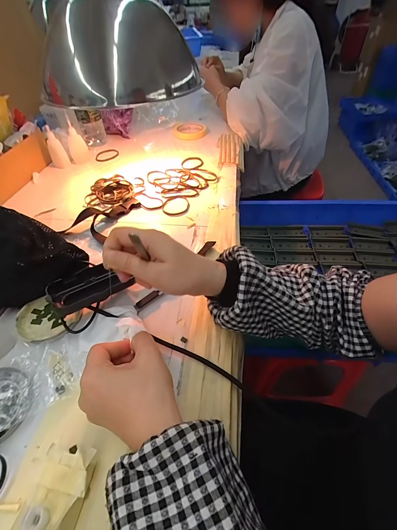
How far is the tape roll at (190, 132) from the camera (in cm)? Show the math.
Endpoints: (173, 132), (207, 130)
Physical span: about 10.3 cm
Span in pixels = sqrt((207 - 173)^2 + (132 - 130)^2) = 34 px
Focal length: about 250 px
Depth = focal length * physical span / span in pixels = 250 * 10.3 / 34 = 75.7 cm
